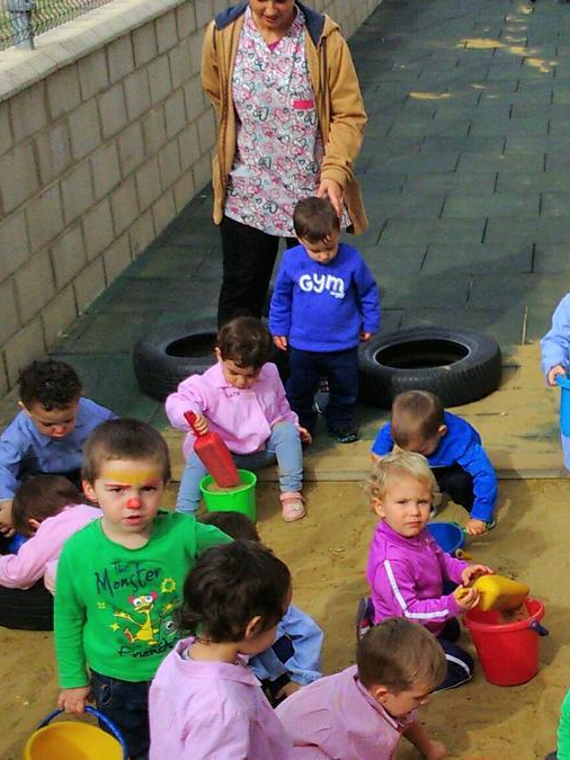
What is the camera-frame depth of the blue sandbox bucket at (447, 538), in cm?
540.2
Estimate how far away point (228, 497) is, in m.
5.918
